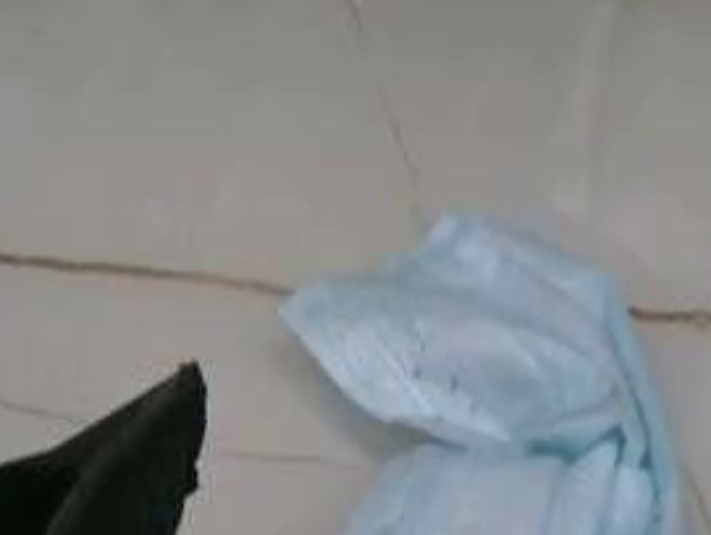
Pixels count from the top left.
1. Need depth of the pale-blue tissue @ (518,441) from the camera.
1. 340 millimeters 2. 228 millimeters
2
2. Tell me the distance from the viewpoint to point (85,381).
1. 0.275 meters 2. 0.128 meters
1
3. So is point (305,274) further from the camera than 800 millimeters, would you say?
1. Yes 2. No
2
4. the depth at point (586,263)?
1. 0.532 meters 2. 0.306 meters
2
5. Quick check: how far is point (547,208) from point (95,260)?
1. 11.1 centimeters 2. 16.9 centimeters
2
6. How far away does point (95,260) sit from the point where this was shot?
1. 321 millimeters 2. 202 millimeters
1
